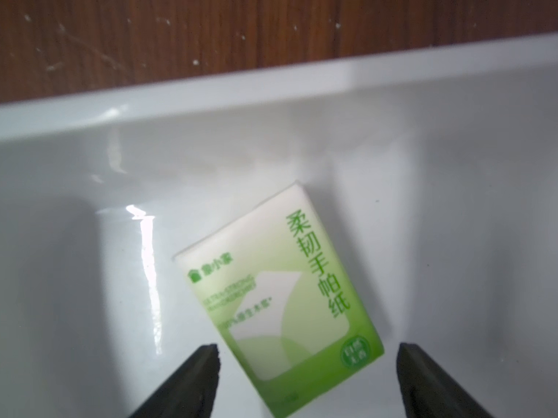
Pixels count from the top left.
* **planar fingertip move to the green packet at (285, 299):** left: 7 mm; up: 27 mm
